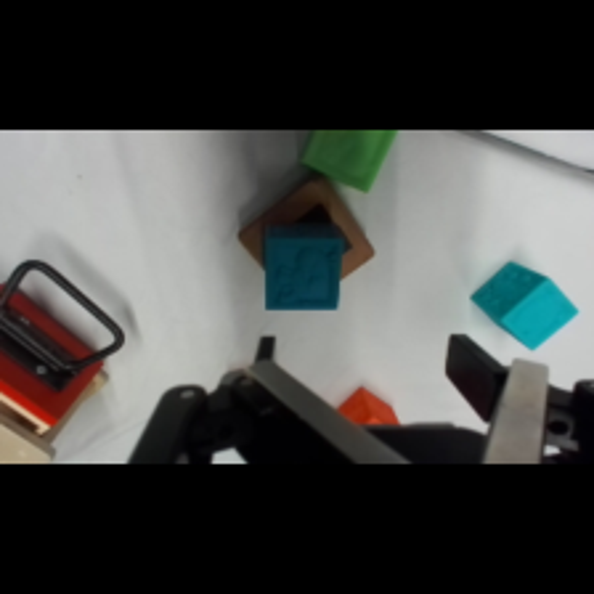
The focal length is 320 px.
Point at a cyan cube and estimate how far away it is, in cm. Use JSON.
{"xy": [526, 303], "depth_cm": 29.7}
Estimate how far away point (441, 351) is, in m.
0.37
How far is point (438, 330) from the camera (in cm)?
36.0
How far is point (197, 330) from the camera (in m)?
0.34
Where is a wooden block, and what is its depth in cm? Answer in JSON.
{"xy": [295, 208], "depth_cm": 26.5}
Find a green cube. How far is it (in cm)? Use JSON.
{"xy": [351, 157], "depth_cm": 24.2}
